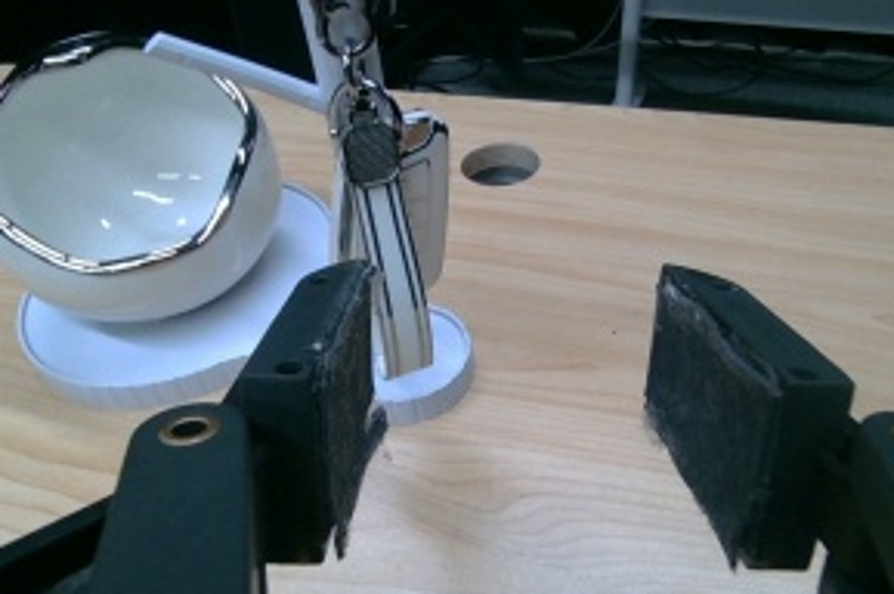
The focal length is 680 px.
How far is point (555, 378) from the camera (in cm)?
29.4
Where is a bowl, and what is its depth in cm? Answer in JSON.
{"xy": [122, 174], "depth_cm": 35.0}
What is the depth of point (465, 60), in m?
1.998
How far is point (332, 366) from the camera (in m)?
0.079
